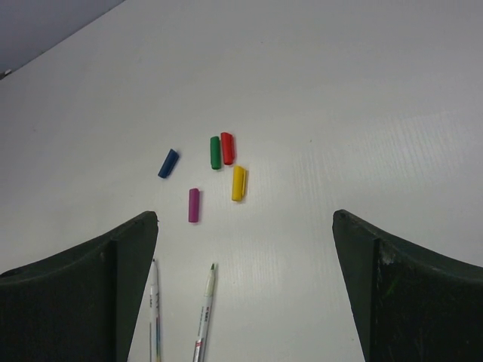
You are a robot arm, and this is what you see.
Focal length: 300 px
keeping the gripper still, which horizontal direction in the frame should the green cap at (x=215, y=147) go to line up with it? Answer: Right.
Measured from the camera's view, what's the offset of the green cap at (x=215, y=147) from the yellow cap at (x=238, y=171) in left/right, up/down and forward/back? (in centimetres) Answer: Left: 3.0cm, up: 3.2cm, forward: 2.7cm.
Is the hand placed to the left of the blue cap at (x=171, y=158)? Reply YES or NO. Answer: NO.
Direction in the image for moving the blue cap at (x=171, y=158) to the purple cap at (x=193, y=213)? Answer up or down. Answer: Down.
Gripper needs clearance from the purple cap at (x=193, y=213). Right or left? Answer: Right.
